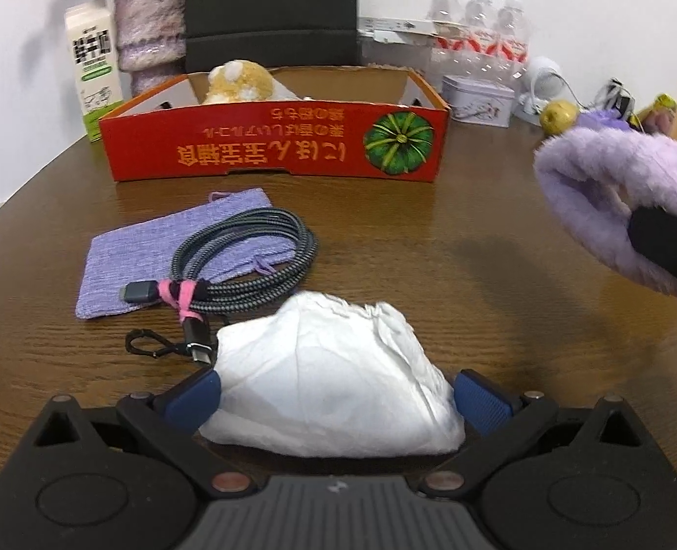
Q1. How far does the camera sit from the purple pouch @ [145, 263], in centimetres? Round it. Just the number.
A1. 22

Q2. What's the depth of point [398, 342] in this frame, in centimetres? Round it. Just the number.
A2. 14

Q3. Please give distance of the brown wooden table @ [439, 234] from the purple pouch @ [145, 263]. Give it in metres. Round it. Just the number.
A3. 0.20

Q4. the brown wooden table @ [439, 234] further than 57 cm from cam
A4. No

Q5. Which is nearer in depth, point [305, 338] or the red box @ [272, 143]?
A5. point [305, 338]

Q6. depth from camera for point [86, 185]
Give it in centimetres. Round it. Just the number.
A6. 33

